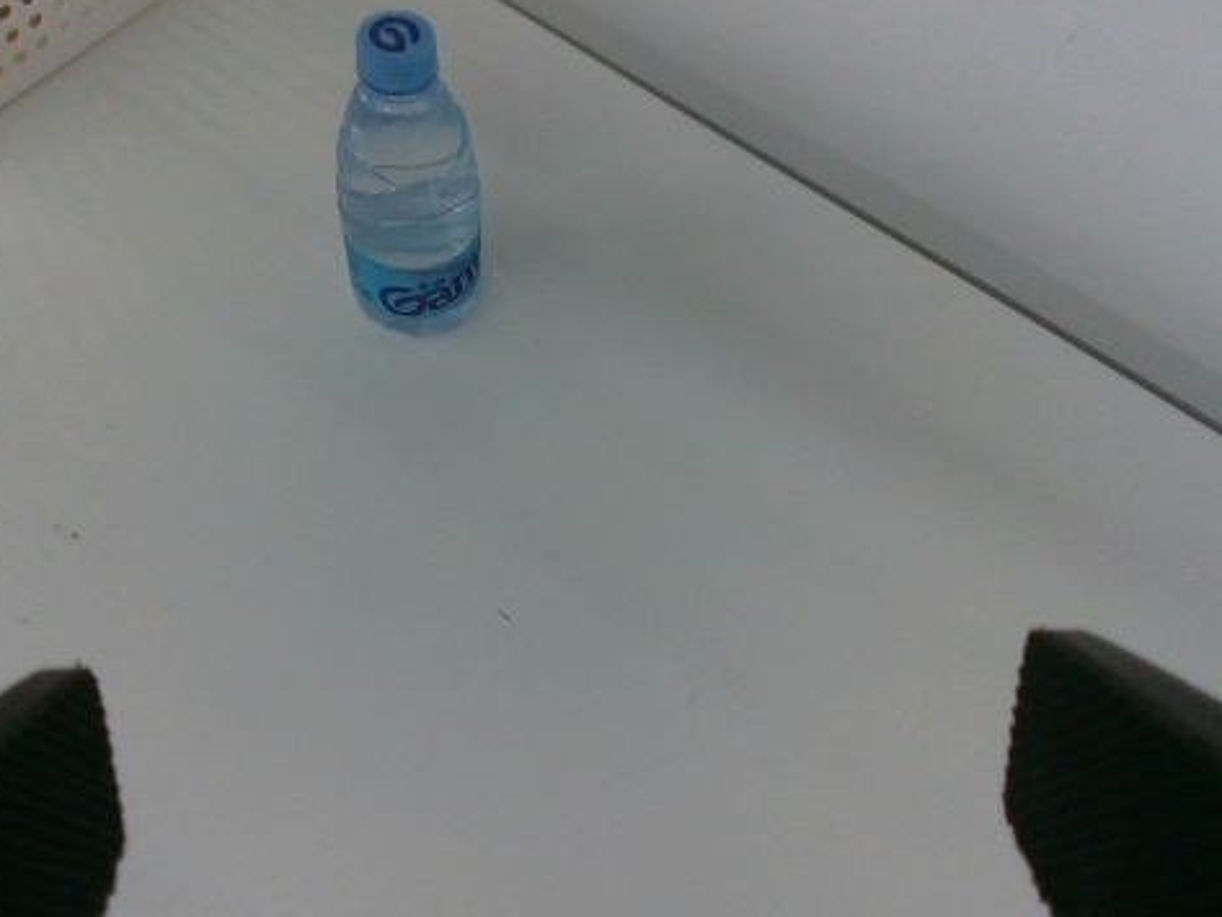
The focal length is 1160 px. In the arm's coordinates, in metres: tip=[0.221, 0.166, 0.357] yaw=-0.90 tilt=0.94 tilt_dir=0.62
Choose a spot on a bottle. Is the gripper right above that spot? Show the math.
Bottle: pixel (404, 179)
Where the gripper would land: below the image
Error right in the image ≈ -0.037 m
Error up in the image ≈ 0.325 m
Image right, in the arm's axes = (cos(yaw), sin(yaw)) = (cos(-0.90), sin(-0.90)) = (0.622, -0.783)
Image up, in the arm's axes = (-sin(yaw), cos(yaw)) = (0.783, 0.622)
Move = error right × image right + error up × image up = -0.037 × (0.622, -0.783) + 0.325 × (0.783, 0.622) = (0.231, 0.231) m
New position = tip + move = (0.221, 0.166) + (0.231, 0.231) = (0.452, 0.397) m
Length of the move = √(0.231² + 0.231²) = 0.327 m
Lined up (within 0.02 m)? 0.327 ≥ 0.02, so no
